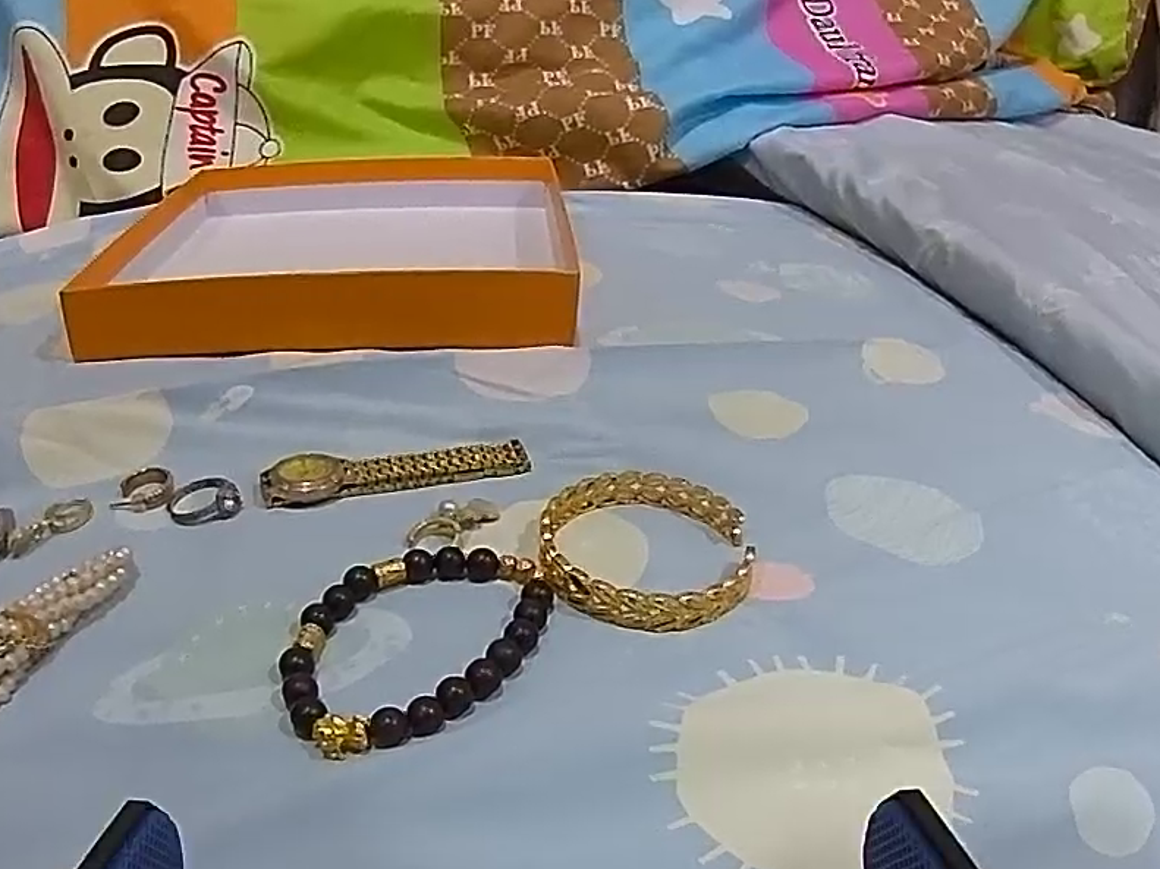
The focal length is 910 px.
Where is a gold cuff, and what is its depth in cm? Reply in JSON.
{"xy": [647, 557], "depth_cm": 23.7}
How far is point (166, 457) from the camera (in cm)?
27.5
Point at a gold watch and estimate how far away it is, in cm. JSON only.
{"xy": [393, 472], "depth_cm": 26.5}
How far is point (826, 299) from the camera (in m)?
0.398
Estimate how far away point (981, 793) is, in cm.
17.5
